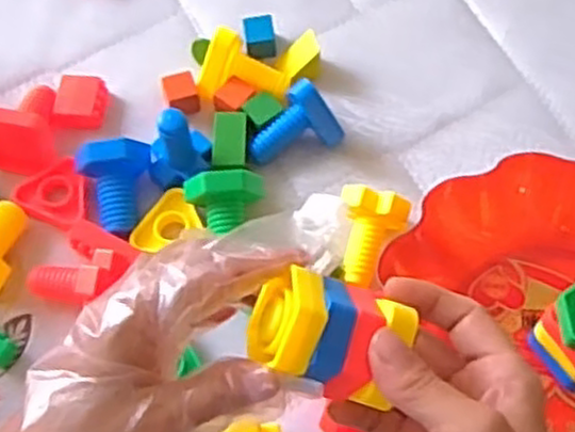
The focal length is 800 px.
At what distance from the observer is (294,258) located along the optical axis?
310mm

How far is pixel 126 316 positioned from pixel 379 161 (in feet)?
0.83

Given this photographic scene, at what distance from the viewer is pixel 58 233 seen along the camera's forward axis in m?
0.48

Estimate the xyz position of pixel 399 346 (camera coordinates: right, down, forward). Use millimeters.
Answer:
(43, 49, 301)

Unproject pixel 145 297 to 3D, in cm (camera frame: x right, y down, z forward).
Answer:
(-5.3, 3.0, 29.5)

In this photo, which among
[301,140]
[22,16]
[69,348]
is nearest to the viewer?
[69,348]

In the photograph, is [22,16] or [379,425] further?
[22,16]

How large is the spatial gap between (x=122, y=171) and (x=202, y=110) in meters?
0.08

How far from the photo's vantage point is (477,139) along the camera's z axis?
514mm

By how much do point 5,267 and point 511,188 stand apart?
0.30 metres

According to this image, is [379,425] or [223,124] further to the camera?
[223,124]

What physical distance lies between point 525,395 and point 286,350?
94mm

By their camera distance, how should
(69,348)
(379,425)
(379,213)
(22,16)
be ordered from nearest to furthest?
(69,348) < (379,425) < (379,213) < (22,16)

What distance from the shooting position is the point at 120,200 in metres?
0.47

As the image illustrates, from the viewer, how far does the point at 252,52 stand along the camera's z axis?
53.5 cm

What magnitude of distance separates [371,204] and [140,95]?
0.604ft

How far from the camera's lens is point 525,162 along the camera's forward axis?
0.46 meters

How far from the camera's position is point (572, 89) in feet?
1.72

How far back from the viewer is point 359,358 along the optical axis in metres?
0.30

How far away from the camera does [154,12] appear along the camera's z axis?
1.838ft

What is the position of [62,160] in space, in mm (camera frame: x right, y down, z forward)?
(-141, -35, 496)

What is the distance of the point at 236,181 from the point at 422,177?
0.12 meters
